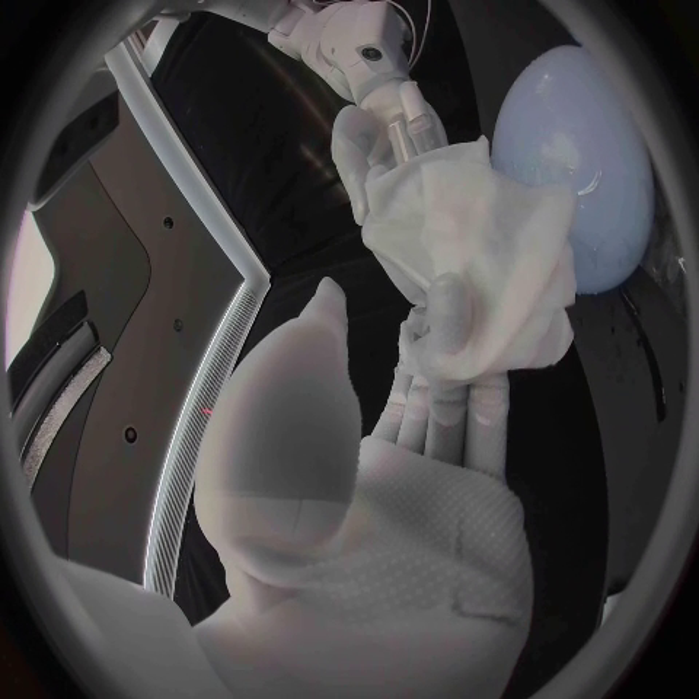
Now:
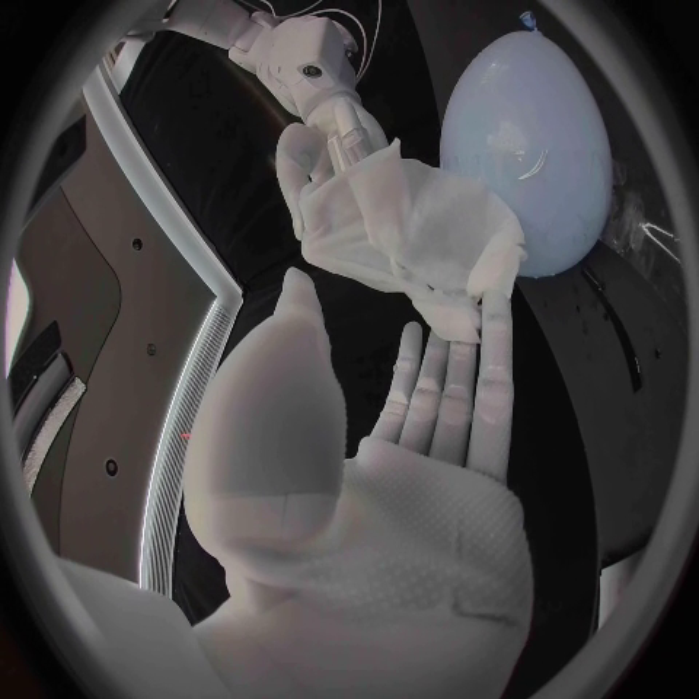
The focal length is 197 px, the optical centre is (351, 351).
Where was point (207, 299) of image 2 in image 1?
[235, 281]
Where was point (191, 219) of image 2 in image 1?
[222, 202]
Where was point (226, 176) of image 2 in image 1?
[258, 162]
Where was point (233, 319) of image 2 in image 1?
[260, 303]
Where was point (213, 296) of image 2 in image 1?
[241, 278]
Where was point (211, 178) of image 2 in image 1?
[244, 163]
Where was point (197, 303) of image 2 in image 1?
[225, 284]
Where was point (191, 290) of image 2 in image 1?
[219, 271]
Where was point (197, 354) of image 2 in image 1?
[222, 334]
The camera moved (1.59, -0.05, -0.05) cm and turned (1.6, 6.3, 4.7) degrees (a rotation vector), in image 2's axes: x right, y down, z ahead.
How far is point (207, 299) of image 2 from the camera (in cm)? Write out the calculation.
Same point in image 1: (235, 281)
Lens distortion: too large to triangulate
Estimated depth ≈ 121.2 cm
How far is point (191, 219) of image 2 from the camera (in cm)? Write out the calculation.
Same point in image 1: (222, 202)
Lens distortion: too large to triangulate
Estimated depth ≈ 107.9 cm
